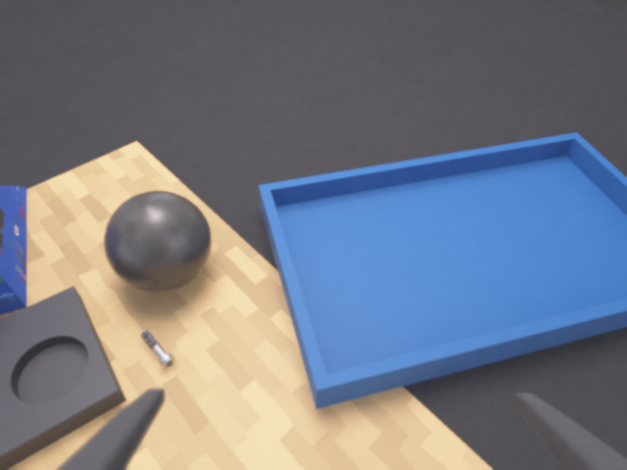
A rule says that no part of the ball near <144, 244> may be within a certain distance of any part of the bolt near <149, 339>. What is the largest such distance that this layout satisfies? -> 20 mm.
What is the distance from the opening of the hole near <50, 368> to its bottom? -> 7 mm.
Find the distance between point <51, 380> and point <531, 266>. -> 269 mm.
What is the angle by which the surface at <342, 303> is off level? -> 0 deg.
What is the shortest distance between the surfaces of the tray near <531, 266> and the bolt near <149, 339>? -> 63 mm.
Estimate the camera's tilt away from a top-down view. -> 42 deg.
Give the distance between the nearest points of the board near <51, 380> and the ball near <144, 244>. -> 23 mm.
